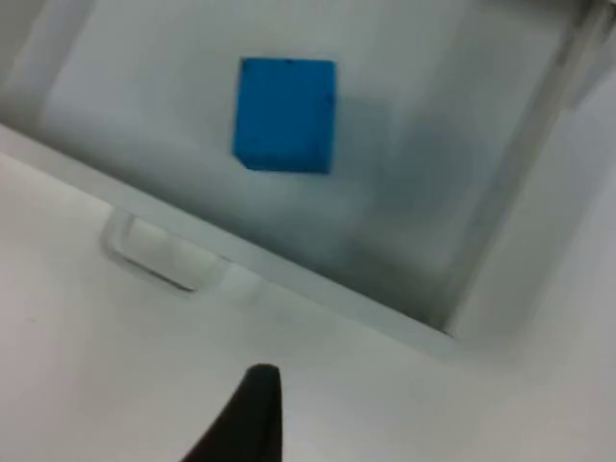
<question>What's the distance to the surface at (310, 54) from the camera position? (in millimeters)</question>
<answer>365</answer>
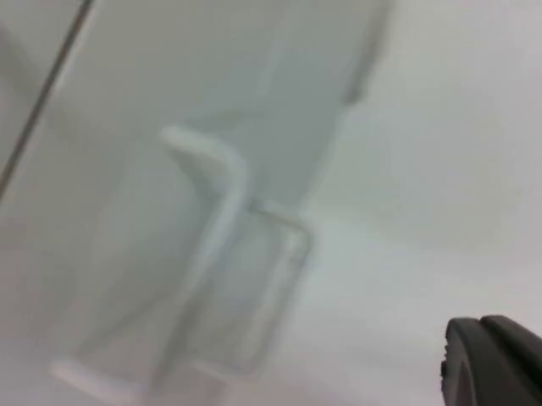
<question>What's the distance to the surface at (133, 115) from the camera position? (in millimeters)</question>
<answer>125</answer>
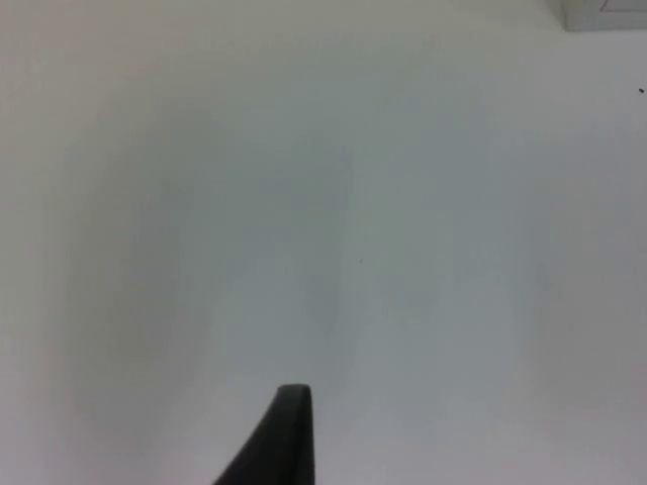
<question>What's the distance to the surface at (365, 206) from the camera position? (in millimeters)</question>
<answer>423</answer>
